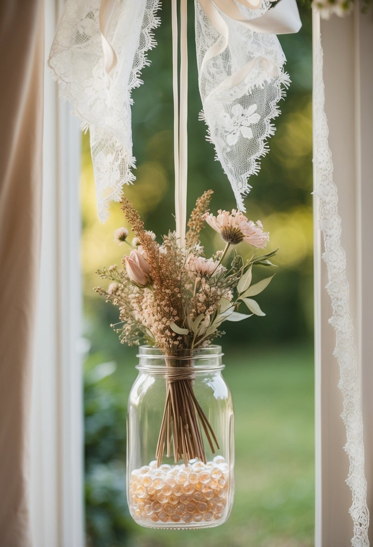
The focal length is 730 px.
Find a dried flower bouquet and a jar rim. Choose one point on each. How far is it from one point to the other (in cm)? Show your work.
Dried flower bouquet: at (185, 306), depth ~ 68.7 cm
Jar rim: at (180, 357), depth ~ 68.6 cm
Gap across the image ~ 4.8 cm
Depth gap = 68.7 - 68.6 = 0.1 cm
Straight-line distance = sqrt(gap across the image**2 + depth gap**2) = sqrt(4.8**2 + 0.1**2) = 4.8 cm
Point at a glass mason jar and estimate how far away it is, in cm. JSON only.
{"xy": [179, 440], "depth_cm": 69.2}
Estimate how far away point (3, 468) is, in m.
0.72
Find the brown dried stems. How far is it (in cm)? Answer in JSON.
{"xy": [182, 419], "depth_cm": 69.1}
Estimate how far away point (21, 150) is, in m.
0.75
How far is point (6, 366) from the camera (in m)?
0.73
